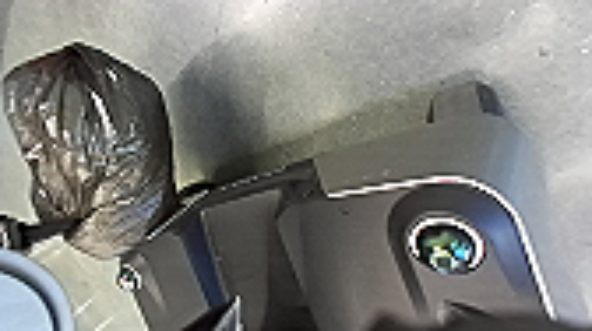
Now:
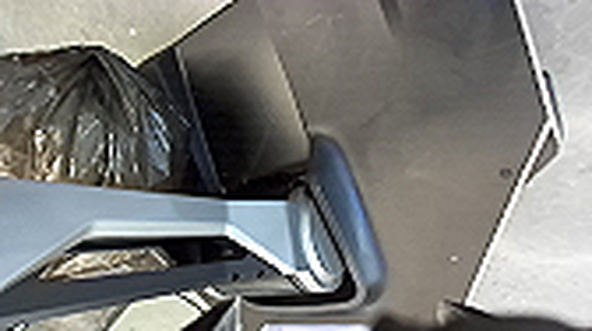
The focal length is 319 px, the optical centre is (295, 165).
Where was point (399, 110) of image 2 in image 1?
out of view
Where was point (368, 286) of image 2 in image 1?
out of view
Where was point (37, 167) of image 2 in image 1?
out of view
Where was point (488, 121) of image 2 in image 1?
out of view
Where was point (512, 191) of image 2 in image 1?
out of view
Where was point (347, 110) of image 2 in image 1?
out of view
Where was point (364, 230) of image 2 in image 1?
out of view
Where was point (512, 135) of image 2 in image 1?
out of view
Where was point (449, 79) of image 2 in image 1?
out of view
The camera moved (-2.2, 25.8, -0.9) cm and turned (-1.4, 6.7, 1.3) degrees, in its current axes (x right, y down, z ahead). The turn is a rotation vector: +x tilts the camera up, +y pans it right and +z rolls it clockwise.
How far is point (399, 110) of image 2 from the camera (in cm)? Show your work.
Match in image 1: out of view, so can't triangulate
Estimated depth ≈ 33.3 cm
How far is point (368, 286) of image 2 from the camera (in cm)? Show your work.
Match in image 1: out of view, so can't triangulate
Estimated depth ≈ 38.1 cm
